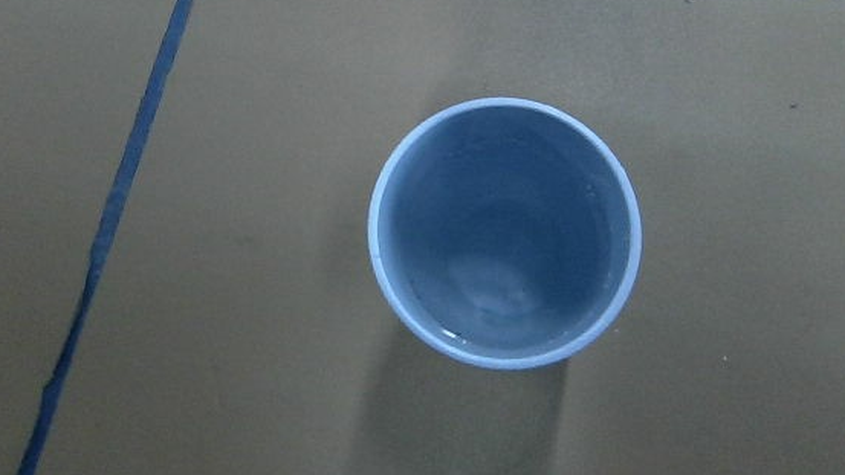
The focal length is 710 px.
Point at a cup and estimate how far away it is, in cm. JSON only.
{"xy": [505, 223], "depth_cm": 29.3}
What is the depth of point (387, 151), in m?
0.32
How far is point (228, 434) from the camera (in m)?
0.30
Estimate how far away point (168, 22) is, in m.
0.35
